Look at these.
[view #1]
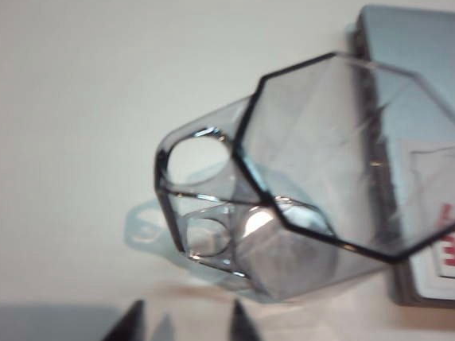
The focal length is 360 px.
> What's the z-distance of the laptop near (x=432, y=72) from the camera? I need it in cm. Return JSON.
{"value_cm": 25.5}
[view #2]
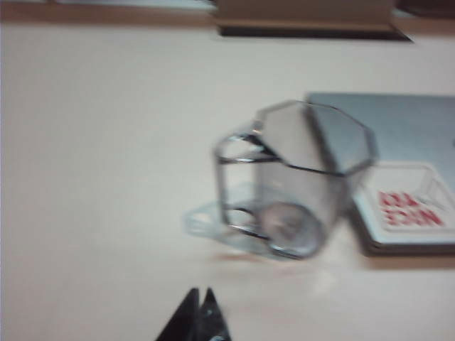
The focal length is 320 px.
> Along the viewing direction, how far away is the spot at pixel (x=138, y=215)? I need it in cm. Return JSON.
{"value_cm": 28.5}
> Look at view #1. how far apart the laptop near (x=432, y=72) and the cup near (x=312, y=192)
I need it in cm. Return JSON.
{"value_cm": 12.6}
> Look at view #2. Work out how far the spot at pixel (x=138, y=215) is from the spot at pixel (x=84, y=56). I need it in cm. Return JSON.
{"value_cm": 33.0}
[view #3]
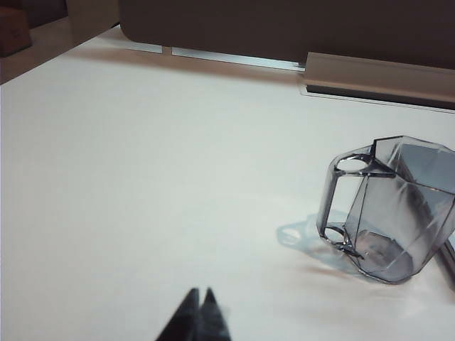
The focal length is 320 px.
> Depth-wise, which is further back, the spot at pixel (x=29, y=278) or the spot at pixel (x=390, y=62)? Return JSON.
{"value": "spot at pixel (x=390, y=62)"}
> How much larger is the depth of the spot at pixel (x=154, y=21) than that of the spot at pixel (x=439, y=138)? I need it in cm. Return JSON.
{"value_cm": 18.7}
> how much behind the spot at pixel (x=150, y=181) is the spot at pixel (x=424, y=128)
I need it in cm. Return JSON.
{"value_cm": 18.4}
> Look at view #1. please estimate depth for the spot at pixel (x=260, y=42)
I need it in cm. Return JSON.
{"value_cm": 28.9}
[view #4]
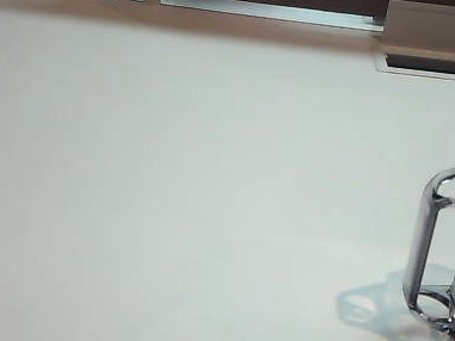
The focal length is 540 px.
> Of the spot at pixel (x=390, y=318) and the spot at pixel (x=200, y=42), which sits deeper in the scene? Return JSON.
{"value": "spot at pixel (x=200, y=42)"}
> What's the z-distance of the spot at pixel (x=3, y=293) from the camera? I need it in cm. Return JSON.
{"value_cm": 29.8}
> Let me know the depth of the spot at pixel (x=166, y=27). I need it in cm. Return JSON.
{"value_cm": 69.6}
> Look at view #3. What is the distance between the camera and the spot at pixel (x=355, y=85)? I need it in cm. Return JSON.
{"value_cm": 70.0}
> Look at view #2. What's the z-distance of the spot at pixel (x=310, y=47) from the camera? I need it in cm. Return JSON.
{"value_cm": 57.3}
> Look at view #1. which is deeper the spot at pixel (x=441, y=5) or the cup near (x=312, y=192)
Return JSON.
{"value": "spot at pixel (x=441, y=5)"}
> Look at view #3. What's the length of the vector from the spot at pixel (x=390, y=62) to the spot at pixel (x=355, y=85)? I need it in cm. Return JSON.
{"value_cm": 7.8}
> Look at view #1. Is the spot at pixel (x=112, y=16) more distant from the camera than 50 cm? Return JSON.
{"value": false}
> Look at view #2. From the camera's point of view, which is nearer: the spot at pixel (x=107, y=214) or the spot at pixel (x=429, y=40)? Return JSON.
{"value": "spot at pixel (x=107, y=214)"}
